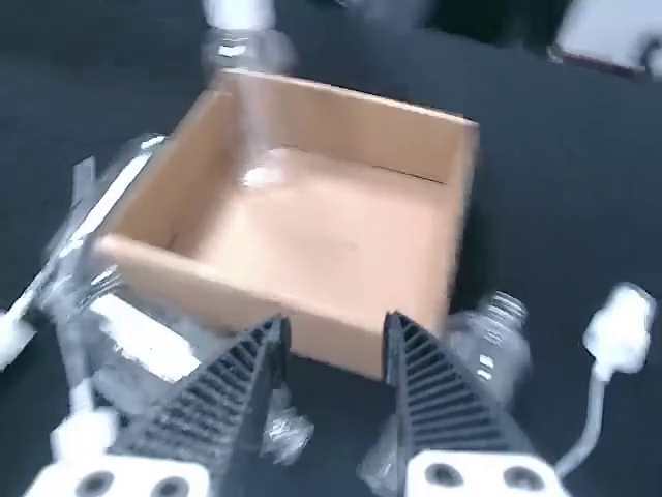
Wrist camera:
Between pixel column 172, row 309 and the box seen at column 311, row 238, the nearer to the camera turns out to be pixel column 172, row 309.
How much farther pixel column 69, row 44 is than pixel column 654, row 412 from the camera: 0.14 m.
The Euclidean distance from the box seen at column 311, row 238 to pixel column 172, row 309 measures 0.09 m.
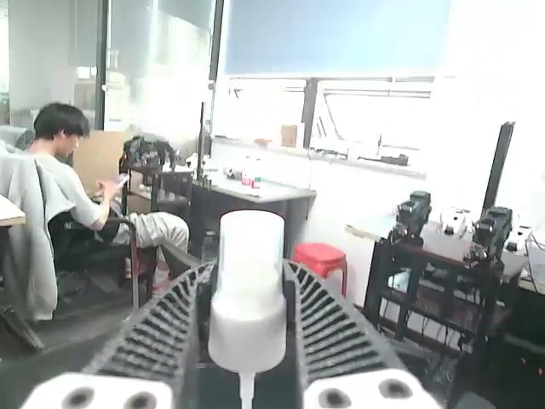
Between pixel column 438, row 154 and pixel column 318, row 19, the nearer to the camera turns out to be pixel column 438, row 154.
The Euclidean distance from pixel column 428, row 40 to pixel column 216, row 79 measures 1.64 m.
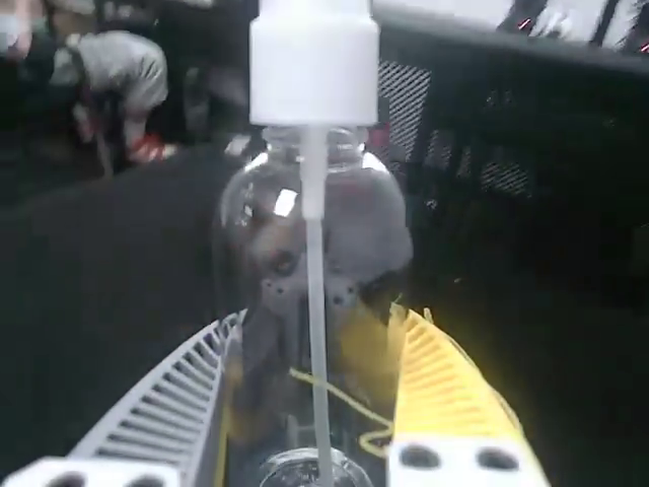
The Euclidean distance from pixel column 283, row 320 to pixel column 260, row 71 measures 0.05 m.
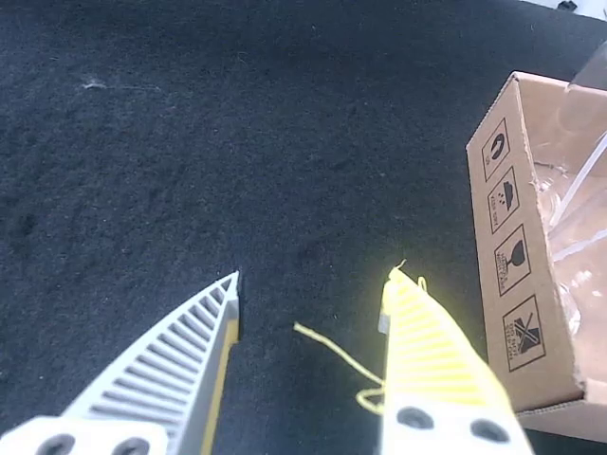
The Euclidean distance from pixel column 408, row 116 to pixel column 410, row 75 measures 0.04 m.
